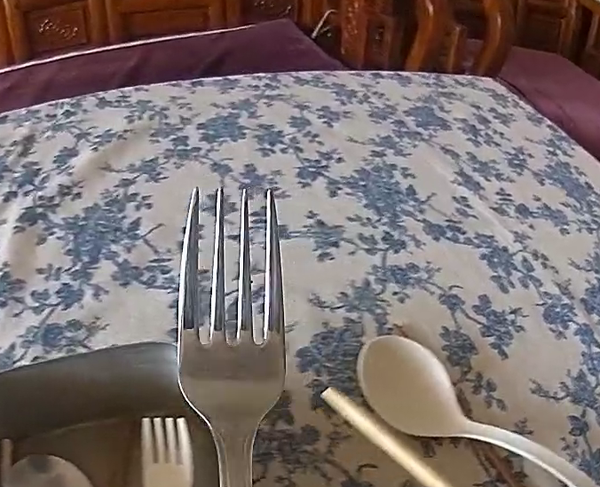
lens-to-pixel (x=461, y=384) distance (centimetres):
30.6
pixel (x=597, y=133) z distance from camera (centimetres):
94.7
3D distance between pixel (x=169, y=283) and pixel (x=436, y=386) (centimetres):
17.9
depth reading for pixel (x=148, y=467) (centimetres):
23.3
